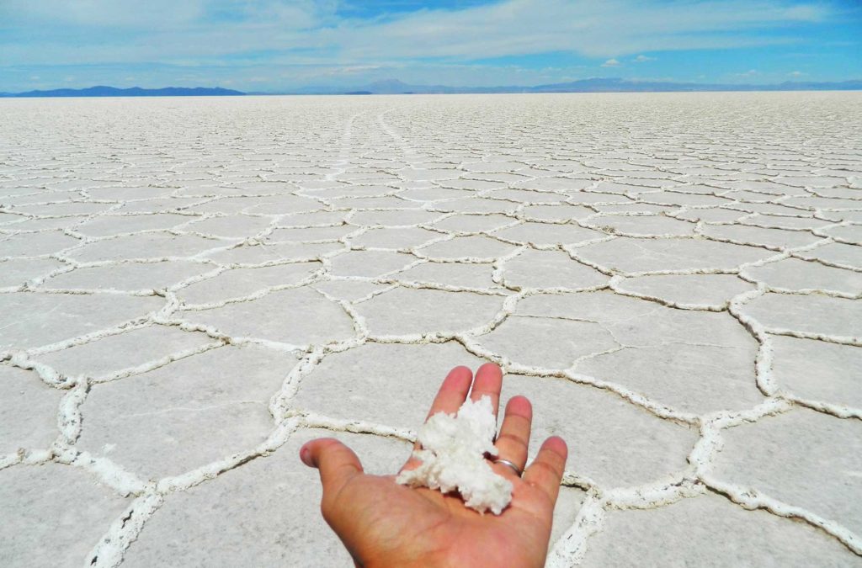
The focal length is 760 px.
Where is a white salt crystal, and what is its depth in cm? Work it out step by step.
Pixel: (461, 458)
Edges: (442, 412), (482, 512)
Apparent size = sqrt((482 - 442)^2 + (512 - 412)^2) = 108 px
Physical size ≈ 7.0 cm
Depth = focal length * physical size / apparent size = 760 * 7.0 / 108 = 49.3 cm
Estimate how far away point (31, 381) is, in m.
0.727
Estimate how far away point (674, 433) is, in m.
0.637
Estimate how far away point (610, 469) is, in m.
0.590
